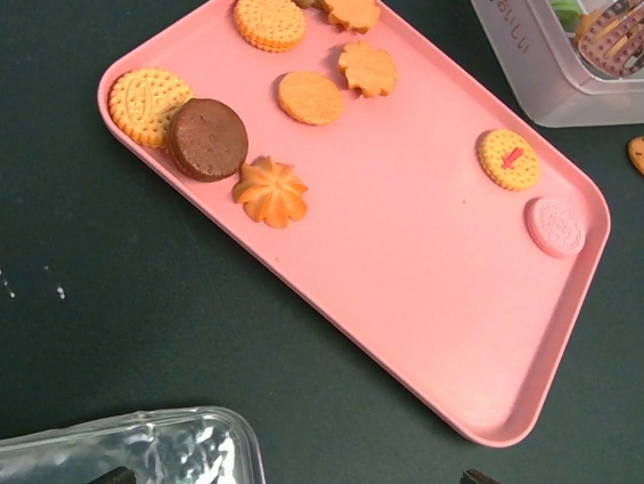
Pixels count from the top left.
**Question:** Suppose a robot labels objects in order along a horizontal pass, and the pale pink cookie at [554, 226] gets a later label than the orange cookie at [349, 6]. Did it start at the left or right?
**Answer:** left

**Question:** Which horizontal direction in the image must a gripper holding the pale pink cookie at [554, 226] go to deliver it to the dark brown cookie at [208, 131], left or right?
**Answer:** left

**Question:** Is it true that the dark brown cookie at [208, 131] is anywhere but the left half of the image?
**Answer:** no

